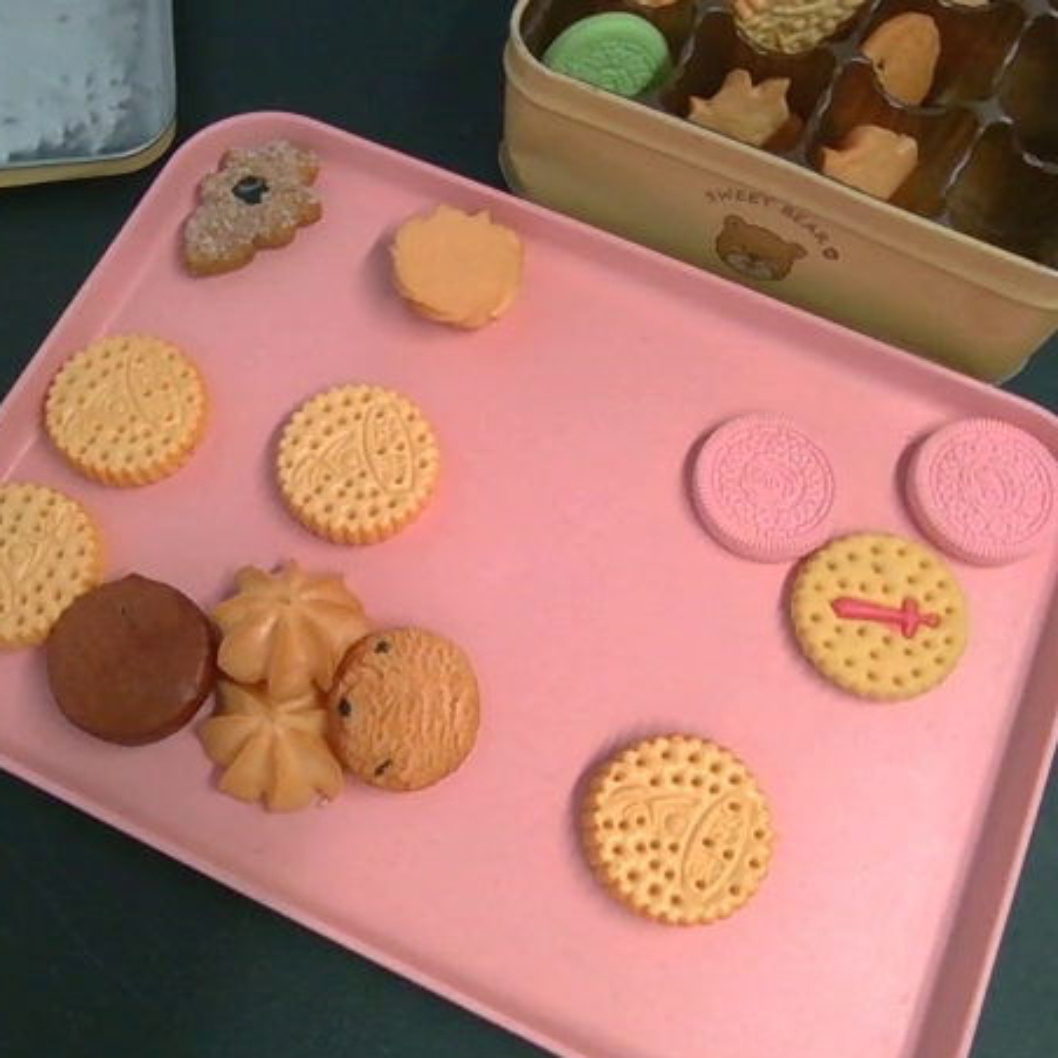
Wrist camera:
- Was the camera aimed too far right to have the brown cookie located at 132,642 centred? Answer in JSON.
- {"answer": "yes"}
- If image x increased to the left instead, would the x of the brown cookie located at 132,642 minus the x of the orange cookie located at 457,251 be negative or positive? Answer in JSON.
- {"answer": "positive"}
